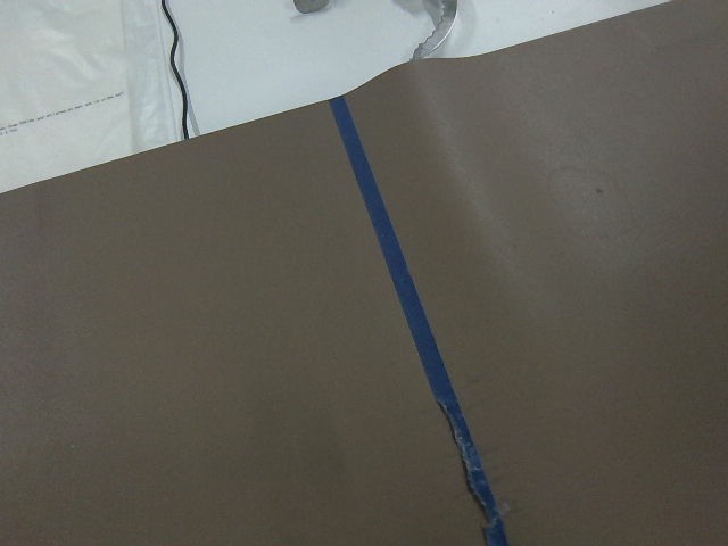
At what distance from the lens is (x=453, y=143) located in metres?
0.318

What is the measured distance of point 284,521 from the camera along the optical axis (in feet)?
0.800

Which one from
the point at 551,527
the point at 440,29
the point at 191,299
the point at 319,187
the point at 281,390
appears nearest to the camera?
the point at 551,527

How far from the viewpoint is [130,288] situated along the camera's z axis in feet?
0.980

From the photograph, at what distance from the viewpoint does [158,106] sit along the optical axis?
483mm

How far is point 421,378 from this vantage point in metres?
0.265

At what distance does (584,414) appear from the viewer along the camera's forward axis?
25.2cm

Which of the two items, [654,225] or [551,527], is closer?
[551,527]

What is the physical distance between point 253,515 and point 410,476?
0.247 ft

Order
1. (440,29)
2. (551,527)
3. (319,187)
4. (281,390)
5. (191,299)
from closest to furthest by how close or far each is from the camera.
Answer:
(551,527)
(281,390)
(191,299)
(319,187)
(440,29)

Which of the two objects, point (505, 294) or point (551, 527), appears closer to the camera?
point (551, 527)

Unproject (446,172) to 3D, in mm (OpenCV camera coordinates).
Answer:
(48, -61, 311)

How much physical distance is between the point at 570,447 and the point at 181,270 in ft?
0.733

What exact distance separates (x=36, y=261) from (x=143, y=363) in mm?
99

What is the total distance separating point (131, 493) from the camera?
25.5cm

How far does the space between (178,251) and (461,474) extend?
0.195m

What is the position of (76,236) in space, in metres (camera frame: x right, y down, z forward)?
(-0.172, -0.024, 0.315)

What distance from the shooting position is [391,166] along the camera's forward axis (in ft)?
1.035

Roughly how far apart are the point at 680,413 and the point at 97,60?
0.555m

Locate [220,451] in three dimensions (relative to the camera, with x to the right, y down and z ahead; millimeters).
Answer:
(-71, 86, 259)

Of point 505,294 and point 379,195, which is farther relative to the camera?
point 379,195

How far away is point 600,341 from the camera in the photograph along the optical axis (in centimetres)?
26.5

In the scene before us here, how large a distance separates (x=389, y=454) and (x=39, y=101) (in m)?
0.472
